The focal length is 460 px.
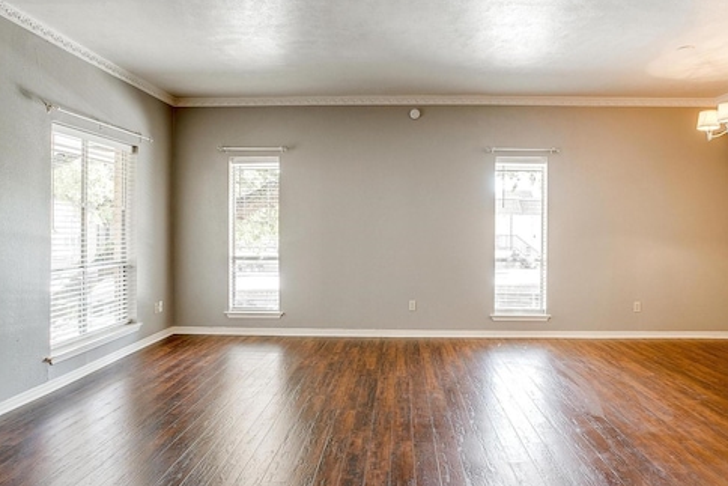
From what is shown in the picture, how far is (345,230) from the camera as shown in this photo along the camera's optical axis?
18.2 feet

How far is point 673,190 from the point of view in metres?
5.26

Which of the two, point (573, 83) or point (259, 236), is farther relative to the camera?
point (259, 236)

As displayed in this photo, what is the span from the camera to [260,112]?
5.57 metres

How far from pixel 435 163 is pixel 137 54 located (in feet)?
10.6

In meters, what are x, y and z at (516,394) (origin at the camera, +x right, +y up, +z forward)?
(1.19, -1.18, 3.57)

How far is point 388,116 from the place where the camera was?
17.9 feet

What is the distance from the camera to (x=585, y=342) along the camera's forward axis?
5.20 m

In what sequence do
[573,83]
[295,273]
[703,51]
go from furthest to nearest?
[295,273] > [573,83] > [703,51]

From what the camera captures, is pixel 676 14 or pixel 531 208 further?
pixel 531 208

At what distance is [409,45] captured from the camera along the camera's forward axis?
380cm

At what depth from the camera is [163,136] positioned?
5.48 m

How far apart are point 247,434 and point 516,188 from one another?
3.99 metres

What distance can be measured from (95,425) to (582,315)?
16.0 feet

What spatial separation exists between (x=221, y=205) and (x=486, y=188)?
3.19 meters

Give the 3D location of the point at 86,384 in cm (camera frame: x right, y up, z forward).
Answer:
(-229, -116, 396)

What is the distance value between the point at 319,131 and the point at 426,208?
1580 mm

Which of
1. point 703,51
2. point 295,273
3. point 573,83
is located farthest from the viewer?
point 295,273

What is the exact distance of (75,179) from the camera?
411cm

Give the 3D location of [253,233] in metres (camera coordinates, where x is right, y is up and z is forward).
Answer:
(-1.33, 0.12, 5.62)

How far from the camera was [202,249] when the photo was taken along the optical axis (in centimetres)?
568

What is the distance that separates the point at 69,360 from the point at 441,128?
4361 mm

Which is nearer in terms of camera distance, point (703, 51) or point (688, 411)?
point (688, 411)
